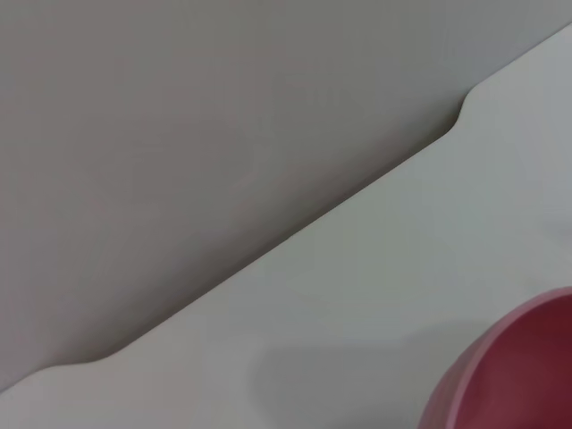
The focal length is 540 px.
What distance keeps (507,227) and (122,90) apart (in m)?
0.265

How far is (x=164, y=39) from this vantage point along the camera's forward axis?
0.903 feet

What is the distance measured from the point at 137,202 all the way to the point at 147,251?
0.147 feet

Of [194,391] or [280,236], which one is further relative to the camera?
[280,236]

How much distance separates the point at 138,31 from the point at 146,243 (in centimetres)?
14.3

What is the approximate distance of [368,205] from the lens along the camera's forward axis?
0.409 meters

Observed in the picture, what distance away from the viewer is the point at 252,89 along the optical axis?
1.080 feet

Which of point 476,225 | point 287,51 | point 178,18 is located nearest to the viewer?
point 178,18

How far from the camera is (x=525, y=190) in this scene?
39.4 centimetres

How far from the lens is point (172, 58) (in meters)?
0.284

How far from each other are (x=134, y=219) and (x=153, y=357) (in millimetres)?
95

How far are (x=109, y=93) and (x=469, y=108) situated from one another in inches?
12.02

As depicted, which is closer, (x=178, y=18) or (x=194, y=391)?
(x=178, y=18)

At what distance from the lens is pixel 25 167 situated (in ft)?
0.903

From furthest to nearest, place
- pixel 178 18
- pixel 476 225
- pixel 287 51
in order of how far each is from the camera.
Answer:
pixel 476 225
pixel 287 51
pixel 178 18

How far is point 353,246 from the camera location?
388 millimetres

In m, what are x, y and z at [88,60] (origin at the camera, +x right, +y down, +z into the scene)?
(-0.090, -0.074, 0.260)

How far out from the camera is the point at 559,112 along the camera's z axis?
1.439ft

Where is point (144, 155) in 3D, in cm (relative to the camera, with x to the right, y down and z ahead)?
(-7.8, -3.5, 31.3)

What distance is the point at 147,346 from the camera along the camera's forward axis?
0.368 metres

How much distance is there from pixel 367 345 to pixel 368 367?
1.5 cm

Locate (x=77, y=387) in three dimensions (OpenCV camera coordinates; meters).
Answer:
(-0.132, 0.112, 0.359)

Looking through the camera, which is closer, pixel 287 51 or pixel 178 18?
pixel 178 18
